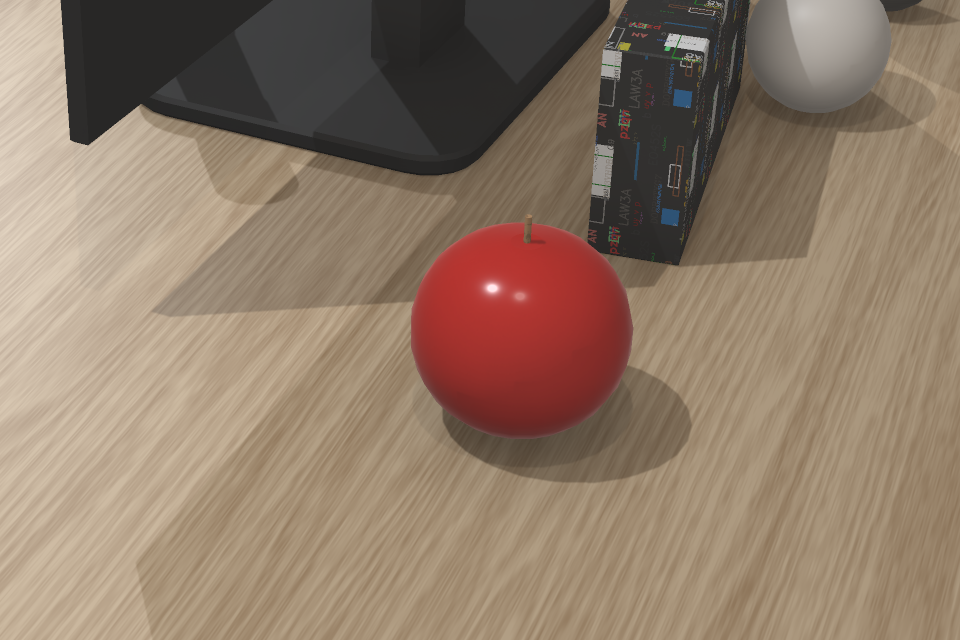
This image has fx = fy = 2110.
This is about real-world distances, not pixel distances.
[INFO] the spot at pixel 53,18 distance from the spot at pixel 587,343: 43.7 cm
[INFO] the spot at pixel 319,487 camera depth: 73.0 cm
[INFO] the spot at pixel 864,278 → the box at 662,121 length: 11.0 cm
